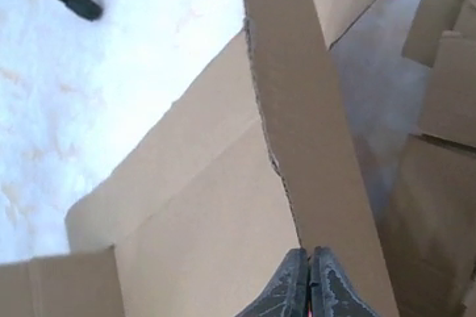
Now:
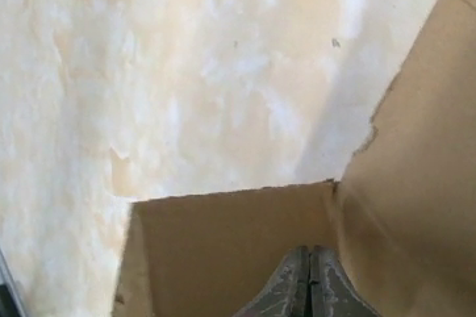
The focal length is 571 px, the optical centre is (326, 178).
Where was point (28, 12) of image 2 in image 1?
out of view
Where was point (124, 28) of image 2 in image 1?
[76, 174]
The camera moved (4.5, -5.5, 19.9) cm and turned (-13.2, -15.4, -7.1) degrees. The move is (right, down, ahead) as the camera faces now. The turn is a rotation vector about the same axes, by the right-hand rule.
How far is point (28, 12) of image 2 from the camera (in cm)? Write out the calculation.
Match in image 1: out of view, so can't triangulate
Depth by eye ≈ 45.9 cm
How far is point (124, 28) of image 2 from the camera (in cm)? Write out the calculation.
Match in image 1: (76, 174)
Lens distortion: small
Without the rotation = (76, 174) rotated by (13.2, 15.4, 7.1) degrees = (249, 24)
Disparity in x = 249 - 124 = 125 px
Pixels from centre = 249 - 326 = -77 px
Depth = (focal length · move right - pixels from centre · move ahead) / disparity = (571 · 4.5 - (-77) · 19.9) / 125 = (2569.5 - (-1532.3)) / 125 = 4101.8 / 125 = 32.8 cm
